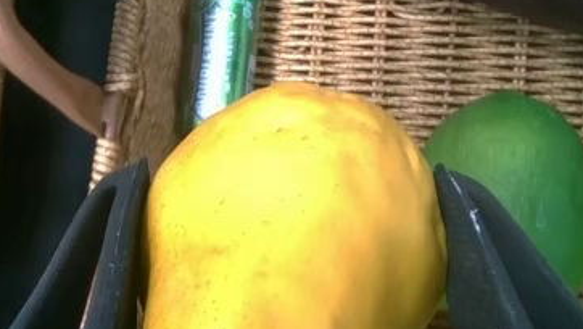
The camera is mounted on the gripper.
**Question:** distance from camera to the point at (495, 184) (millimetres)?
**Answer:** 168 millimetres

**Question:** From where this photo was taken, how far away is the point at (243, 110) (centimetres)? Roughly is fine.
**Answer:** 12 centimetres

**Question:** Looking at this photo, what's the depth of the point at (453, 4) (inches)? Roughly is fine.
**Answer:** 9 inches

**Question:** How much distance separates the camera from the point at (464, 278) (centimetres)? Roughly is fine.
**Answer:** 11 centimetres

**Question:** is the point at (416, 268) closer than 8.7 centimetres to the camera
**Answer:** No

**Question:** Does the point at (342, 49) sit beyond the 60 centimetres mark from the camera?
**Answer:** No

